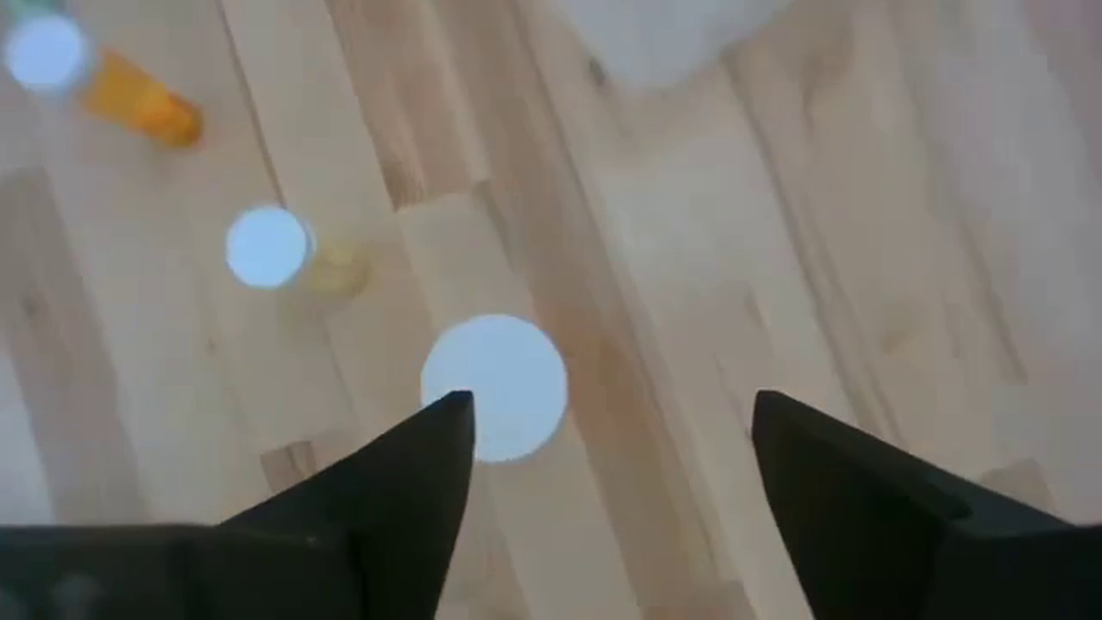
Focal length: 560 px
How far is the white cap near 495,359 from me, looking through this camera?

About 16.9 centimeters

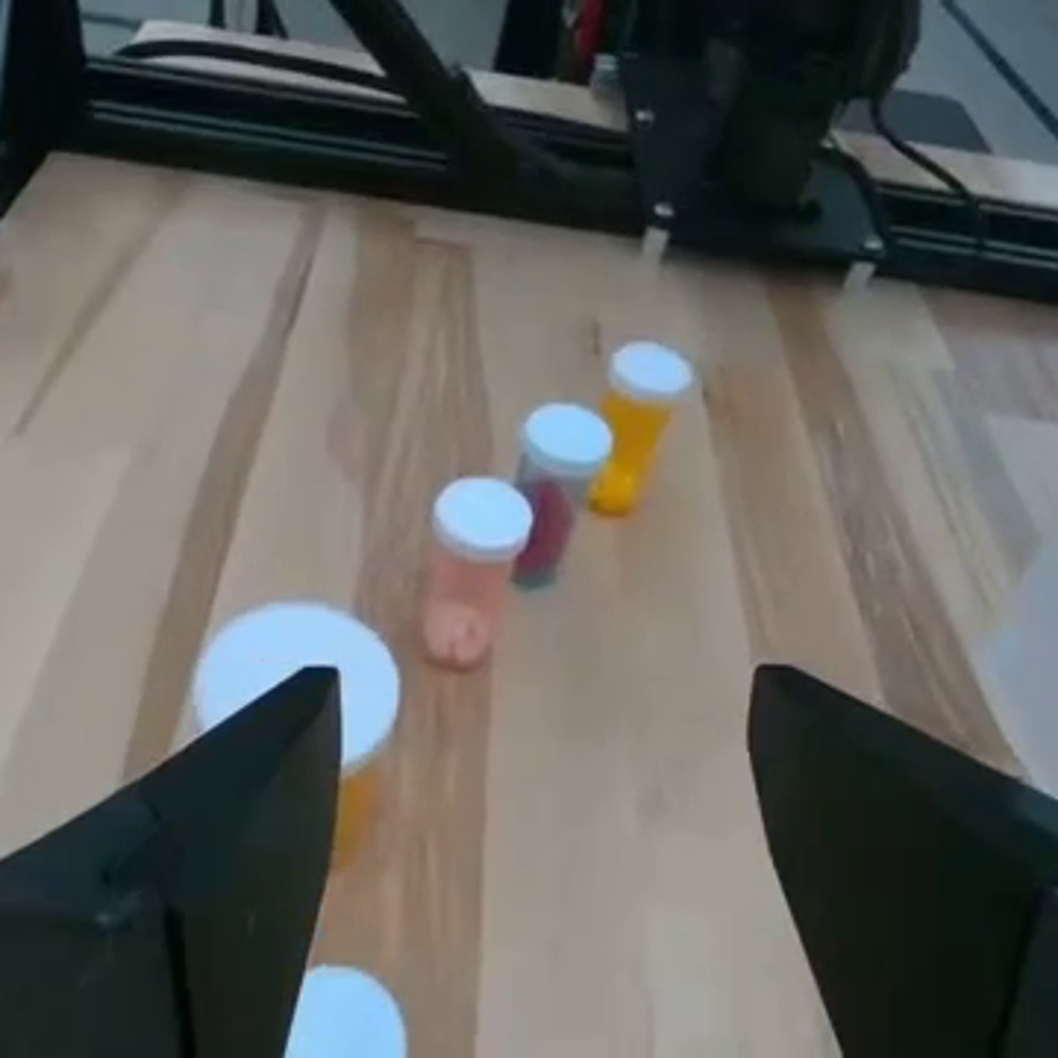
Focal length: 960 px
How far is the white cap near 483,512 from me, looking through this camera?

About 26.0 centimeters

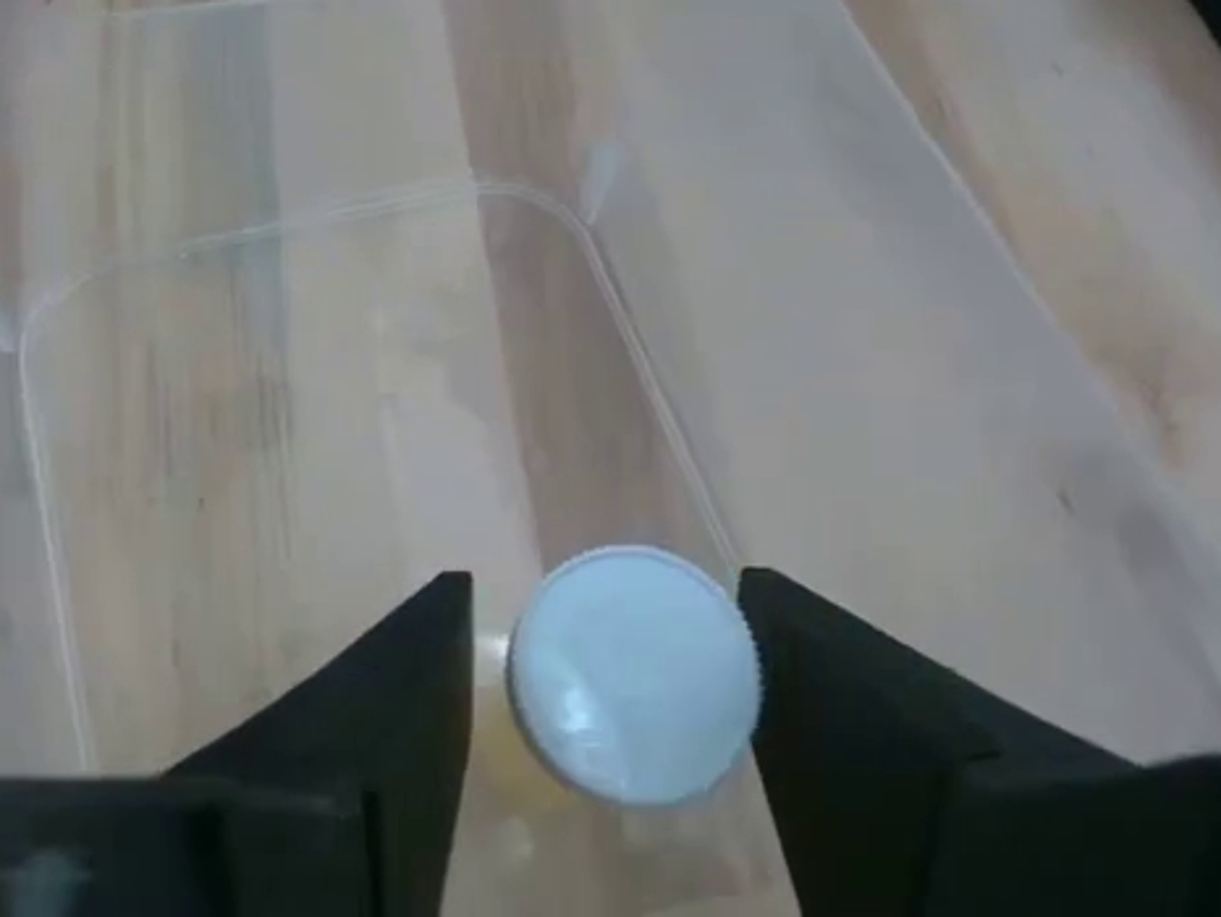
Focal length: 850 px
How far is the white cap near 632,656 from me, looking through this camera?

About 7.4 centimeters

